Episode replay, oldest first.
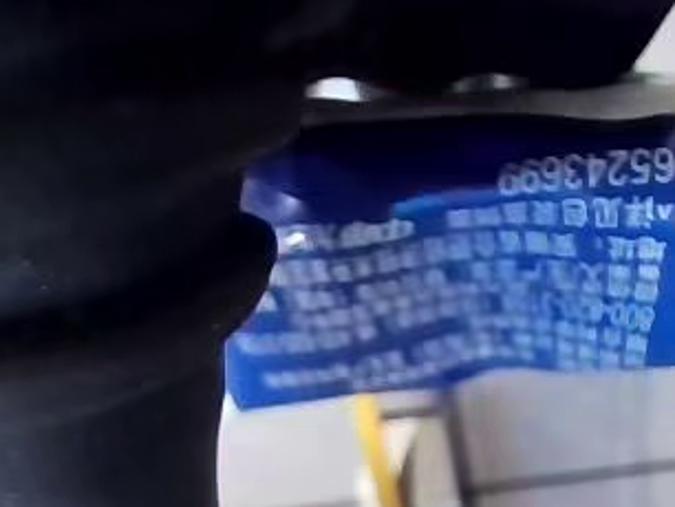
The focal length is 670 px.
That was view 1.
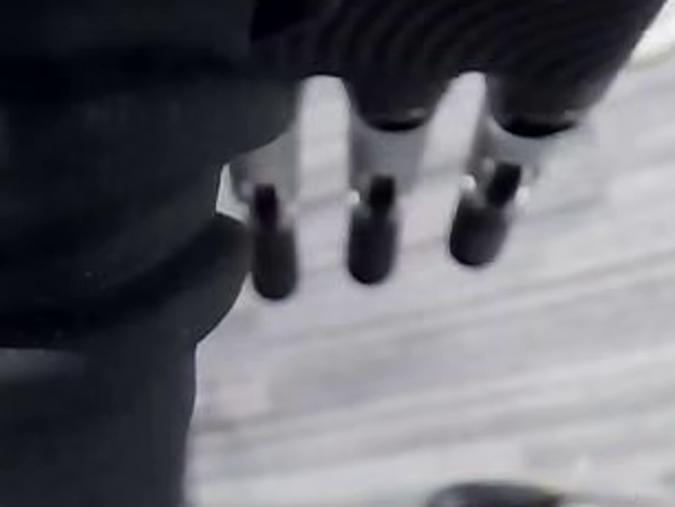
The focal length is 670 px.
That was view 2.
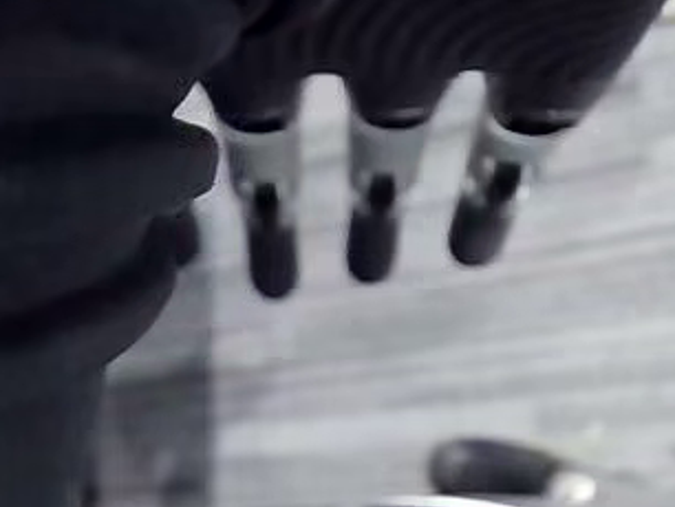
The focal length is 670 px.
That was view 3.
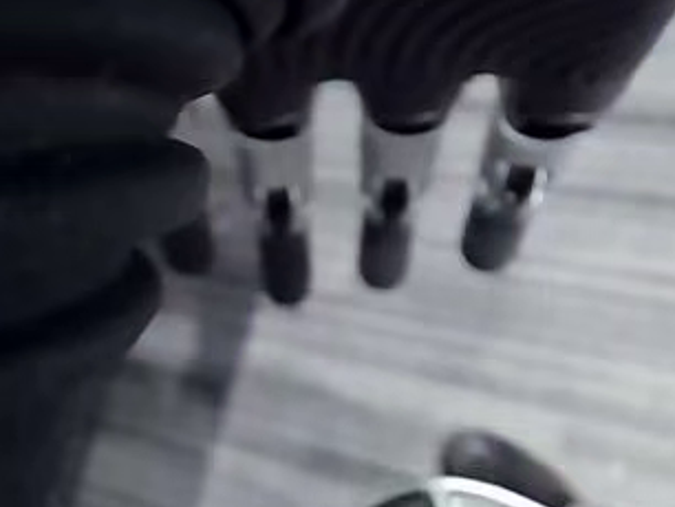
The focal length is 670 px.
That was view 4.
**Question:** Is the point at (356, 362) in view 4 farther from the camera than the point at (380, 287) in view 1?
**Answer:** Yes.

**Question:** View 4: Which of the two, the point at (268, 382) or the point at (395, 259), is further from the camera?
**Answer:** The point at (268, 382).

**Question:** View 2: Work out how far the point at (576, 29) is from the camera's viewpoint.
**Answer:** 0.083 m.

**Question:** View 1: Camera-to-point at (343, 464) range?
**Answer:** 0.517 m.

